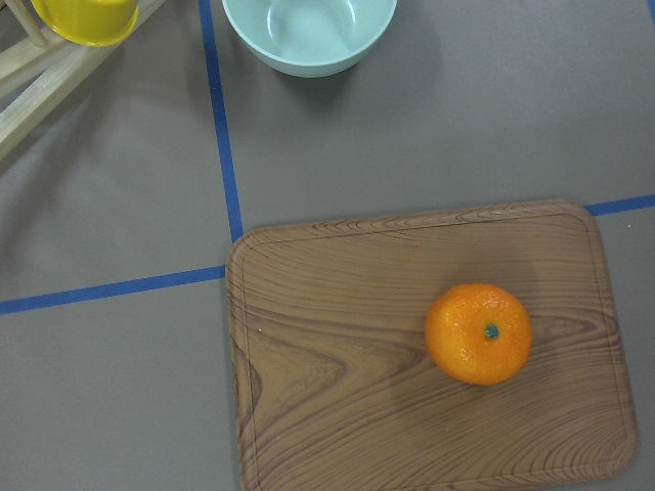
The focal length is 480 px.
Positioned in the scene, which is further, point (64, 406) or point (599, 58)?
point (599, 58)

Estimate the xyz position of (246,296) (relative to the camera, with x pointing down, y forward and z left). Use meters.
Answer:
(0.037, 0.366, 0.063)

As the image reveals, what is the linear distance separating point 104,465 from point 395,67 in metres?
0.396

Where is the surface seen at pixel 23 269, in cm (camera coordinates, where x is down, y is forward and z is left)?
(1.7, 37.5, 24.1)

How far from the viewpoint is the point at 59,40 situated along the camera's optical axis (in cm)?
35.9

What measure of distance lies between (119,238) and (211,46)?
0.183 metres

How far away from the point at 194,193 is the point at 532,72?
0.312 m

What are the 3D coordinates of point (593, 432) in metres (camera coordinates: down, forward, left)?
(0.137, 0.352, -0.197)

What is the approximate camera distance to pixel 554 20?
0.429 meters

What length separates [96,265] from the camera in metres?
0.377

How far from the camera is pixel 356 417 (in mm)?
348

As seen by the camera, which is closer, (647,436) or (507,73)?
(647,436)

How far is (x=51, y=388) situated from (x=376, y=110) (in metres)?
0.340

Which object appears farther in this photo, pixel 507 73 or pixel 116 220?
pixel 507 73

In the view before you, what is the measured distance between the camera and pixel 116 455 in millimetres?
352

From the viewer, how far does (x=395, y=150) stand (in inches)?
15.86

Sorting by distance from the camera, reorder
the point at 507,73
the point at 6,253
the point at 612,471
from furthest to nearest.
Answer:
1. the point at 507,73
2. the point at 6,253
3. the point at 612,471

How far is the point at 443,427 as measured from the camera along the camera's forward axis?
349 mm

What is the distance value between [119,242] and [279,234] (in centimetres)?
12.9

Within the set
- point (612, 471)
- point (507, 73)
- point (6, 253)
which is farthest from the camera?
point (507, 73)

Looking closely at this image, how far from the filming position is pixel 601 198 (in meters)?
0.401

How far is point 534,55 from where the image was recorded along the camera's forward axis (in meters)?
0.423

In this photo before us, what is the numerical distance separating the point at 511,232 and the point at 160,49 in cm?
33.3
